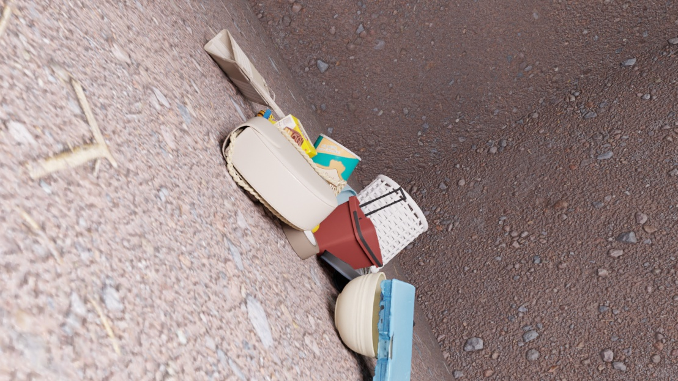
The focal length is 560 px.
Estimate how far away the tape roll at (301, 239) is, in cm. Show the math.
Endpoints: (283, 223), (301, 259)
Real size ≈ 7.4 cm
Size in pixels = √((301 - 283)² + (259 - 223)²) = 40 px
Distance = focal length × real size / size in pixels = 560 × 7.4 / 40 = 103.6 cm
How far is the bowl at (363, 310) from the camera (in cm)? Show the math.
Endpoints: (369, 273), (359, 354)
Real size ≈ 14.3 cm
Size in pixels = √((369 - 359)² + (354 - 273)²) = 82 px
Distance = focal length × real size / size in pixels = 560 × 14.3 / 82 = 97.7 cm
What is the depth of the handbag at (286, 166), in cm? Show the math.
Endpoints: (232, 130), (323, 220)
Real size ≈ 21.4 cm
Size in pixels = √((323 - 232)² + (220 - 130)²) = 128 px
Distance = focal length × real size / size in pixels = 560 × 21.4 / 128 = 93.6 cm
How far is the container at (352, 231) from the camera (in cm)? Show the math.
Endpoints: (343, 202), (382, 266)
Real size ≈ 15.8 cm
Size in pixels = √((382 - 343)² + (266 - 202)²) = 75 px
Distance = focal length × real size / size in pixels = 560 × 15.8 / 75 = 118.0 cm
